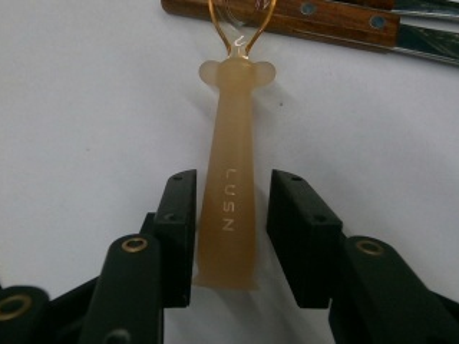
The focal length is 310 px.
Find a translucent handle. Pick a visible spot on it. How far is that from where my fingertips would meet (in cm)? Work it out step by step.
Where the fingertips would meet: pixel (226, 189), depth ≈ 11.2 cm
Translucent handle: pixel (225, 234), depth ≈ 8.2 cm
Forward = object depth - fingertip depth = 8.2 - 11.2 = -3.0 cm
Right of the fingertips ≈ -0.3 cm
Down from the fingertips ≈ 1.0 cm
Total distance = √(forward² + right² + down²) = √((-3.0)² + (-0.3)² + 1.0²) = 3.2 cm
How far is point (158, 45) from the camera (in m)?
0.136
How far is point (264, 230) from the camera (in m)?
0.093
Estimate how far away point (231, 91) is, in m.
0.095
